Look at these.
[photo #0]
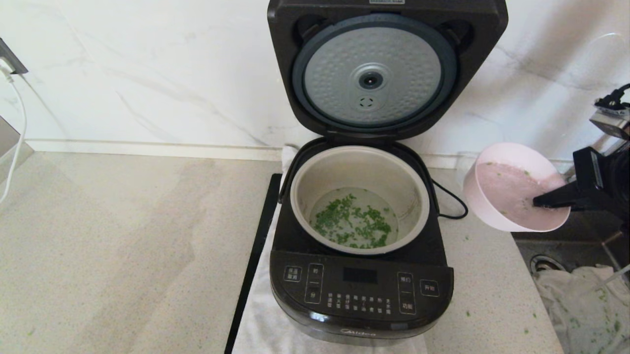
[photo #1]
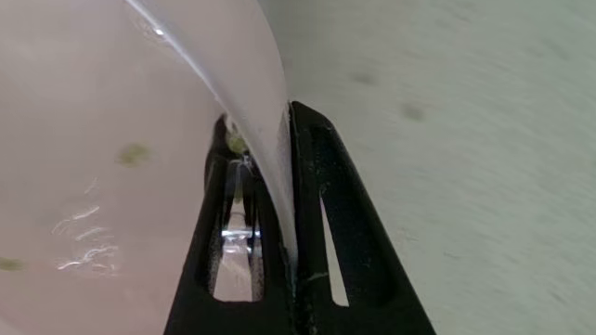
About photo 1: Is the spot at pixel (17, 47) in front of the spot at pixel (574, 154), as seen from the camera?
Yes.
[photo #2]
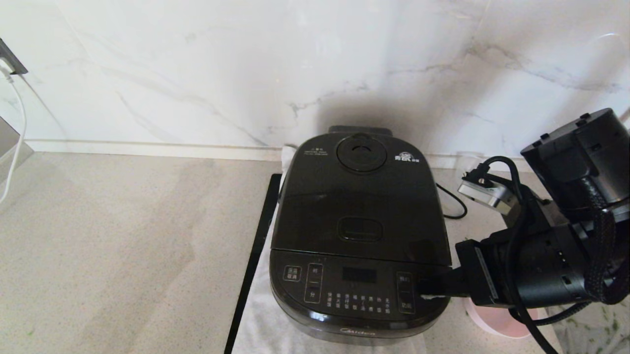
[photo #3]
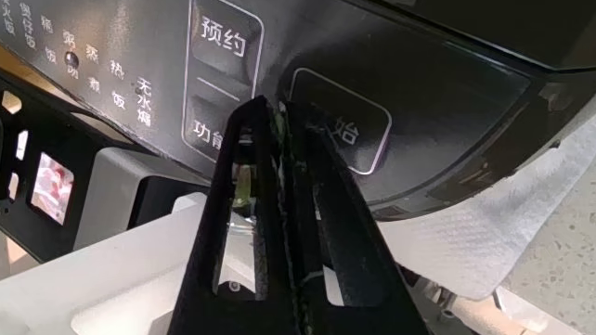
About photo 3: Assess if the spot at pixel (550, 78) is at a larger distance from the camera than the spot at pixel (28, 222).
No.
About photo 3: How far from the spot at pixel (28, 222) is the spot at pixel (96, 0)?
19.4 inches.
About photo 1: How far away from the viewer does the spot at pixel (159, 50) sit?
5.8 inches.
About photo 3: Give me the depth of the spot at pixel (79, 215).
20.9 inches.
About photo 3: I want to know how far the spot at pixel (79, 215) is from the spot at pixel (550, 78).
19.6 inches.
